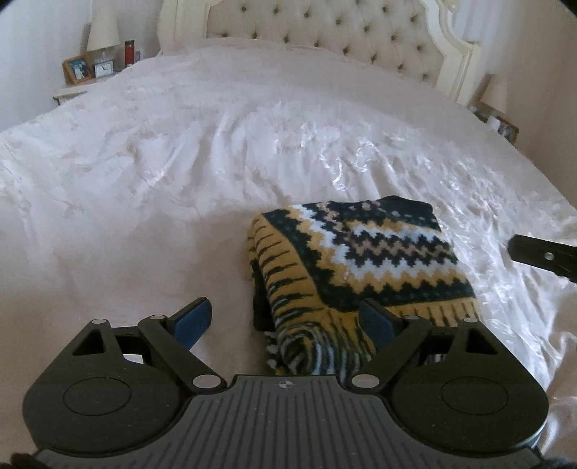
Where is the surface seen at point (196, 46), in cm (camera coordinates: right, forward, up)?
(-40.5, 93.4, 88.7)

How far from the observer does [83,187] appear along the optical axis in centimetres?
24.6

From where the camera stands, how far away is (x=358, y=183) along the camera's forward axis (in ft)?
1.140

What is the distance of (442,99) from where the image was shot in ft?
3.267

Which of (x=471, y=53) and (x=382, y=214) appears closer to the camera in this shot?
(x=382, y=214)

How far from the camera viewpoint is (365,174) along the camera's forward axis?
0.371 meters

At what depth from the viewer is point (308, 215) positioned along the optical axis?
232 mm

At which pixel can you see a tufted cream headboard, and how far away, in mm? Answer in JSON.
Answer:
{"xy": [324, 40], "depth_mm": 1078}

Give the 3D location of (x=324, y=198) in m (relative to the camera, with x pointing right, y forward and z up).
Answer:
(0.045, 0.308, 0.050)

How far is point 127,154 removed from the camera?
12.31 inches

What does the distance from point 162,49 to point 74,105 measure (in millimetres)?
894

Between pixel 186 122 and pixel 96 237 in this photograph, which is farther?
pixel 186 122

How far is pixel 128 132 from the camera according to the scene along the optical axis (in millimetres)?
362

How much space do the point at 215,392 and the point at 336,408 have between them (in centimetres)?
2.9

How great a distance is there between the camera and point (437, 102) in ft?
3.030

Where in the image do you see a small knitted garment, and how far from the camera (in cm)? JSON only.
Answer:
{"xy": [360, 263], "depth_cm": 20.0}

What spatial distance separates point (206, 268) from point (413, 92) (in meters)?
1.124

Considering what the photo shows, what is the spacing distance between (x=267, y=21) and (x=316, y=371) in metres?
1.446

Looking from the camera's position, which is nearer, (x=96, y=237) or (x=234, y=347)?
(x=234, y=347)

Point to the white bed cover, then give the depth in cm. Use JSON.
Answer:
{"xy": [180, 162], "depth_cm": 31.9}
